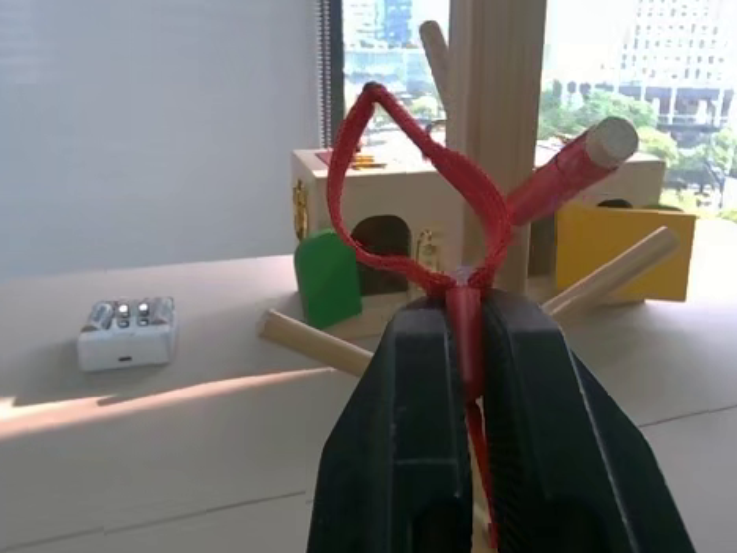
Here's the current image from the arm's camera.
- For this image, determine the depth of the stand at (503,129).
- 142 mm
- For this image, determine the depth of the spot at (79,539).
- 295 mm
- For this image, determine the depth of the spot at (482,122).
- 142 mm
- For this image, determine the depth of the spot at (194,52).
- 798 mm
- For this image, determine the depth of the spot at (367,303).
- 489 mm
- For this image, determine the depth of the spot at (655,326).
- 516 mm
